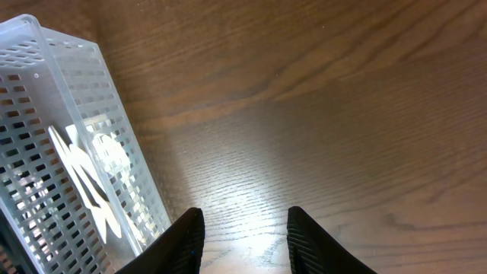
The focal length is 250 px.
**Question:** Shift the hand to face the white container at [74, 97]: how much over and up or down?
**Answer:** left: 14.6 cm; up: 1.2 cm

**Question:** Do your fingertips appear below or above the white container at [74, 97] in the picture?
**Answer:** below

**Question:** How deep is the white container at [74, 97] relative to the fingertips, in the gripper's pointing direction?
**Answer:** about 13.6 cm

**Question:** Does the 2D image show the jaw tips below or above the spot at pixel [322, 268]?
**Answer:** above

